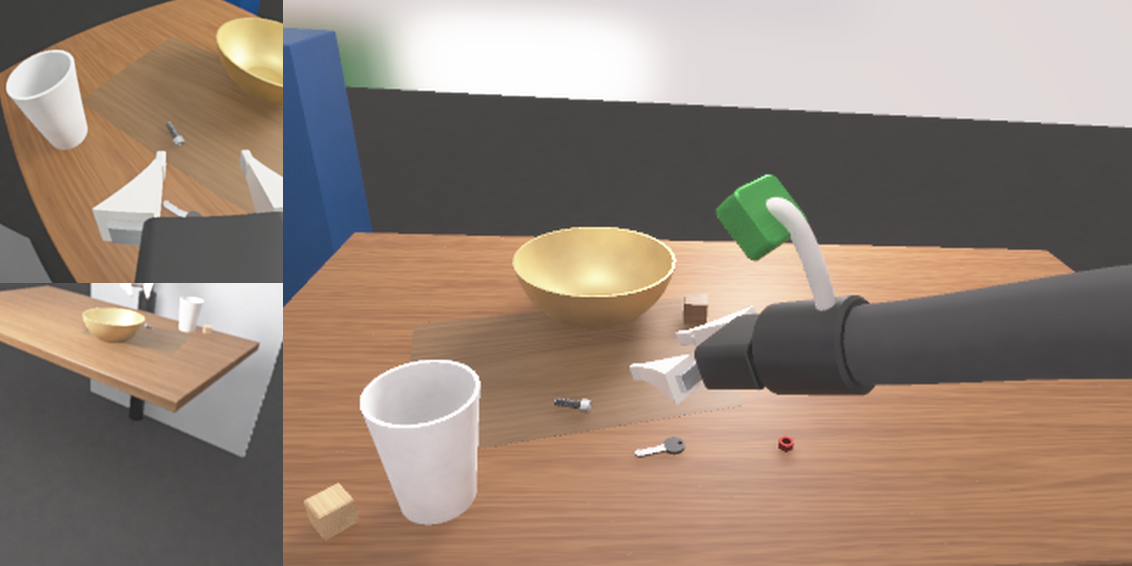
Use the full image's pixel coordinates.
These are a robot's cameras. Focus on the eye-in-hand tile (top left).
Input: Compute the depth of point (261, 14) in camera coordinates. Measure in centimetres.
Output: About 185.7 cm
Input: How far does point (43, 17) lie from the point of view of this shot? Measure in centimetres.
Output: About 215.7 cm
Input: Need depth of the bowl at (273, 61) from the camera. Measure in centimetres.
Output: About 34.4 cm
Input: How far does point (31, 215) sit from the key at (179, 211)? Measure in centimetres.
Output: About 95.2 cm
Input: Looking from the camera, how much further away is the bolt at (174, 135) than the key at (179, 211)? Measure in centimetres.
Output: About 4.6 cm
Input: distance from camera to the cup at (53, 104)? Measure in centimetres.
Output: About 22.0 cm
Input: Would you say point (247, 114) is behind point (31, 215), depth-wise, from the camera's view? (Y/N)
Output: N
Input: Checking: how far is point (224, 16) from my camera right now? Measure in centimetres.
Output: About 46.9 cm
